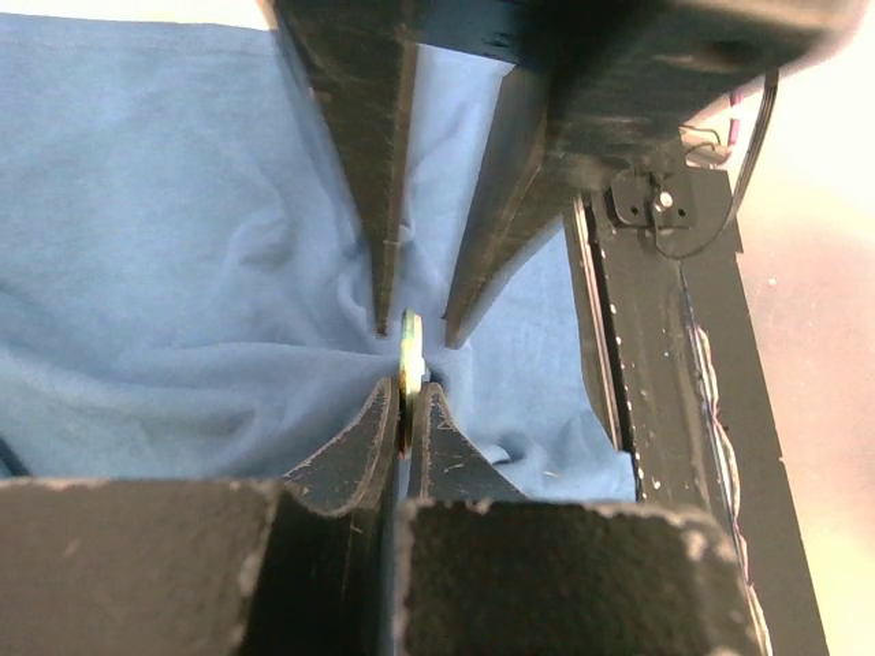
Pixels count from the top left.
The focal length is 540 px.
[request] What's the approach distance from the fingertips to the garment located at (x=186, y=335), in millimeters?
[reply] Roughly 80 millimeters ahead of the tips.
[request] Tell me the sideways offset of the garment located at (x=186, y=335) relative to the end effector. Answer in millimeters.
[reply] Close to 116 millimeters left.
